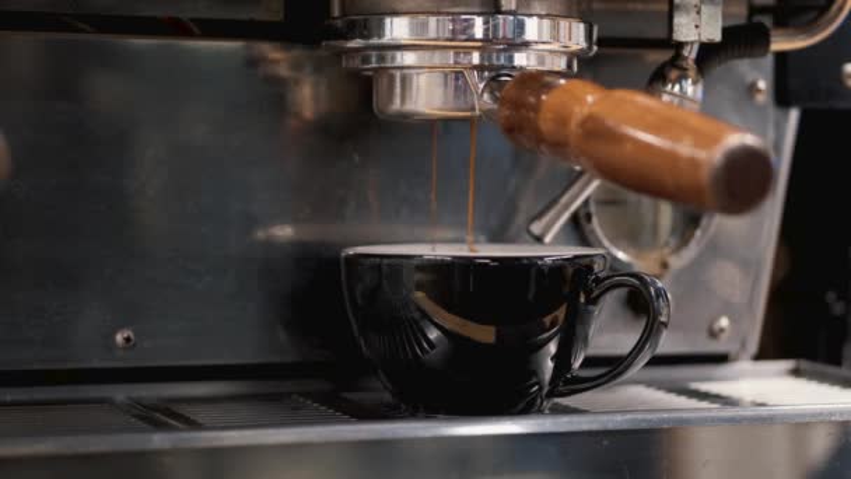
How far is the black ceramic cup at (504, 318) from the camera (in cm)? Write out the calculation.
Endpoints: (349, 320), (670, 320)
Real span ≈ 11.0 cm
Span in the image = 670 - 349 = 321 px
Focal length ≈ 2170 px
Distance from the camera = focal length · real span / span in the image = 2170 · 11.0 / 321 = 74.4 cm
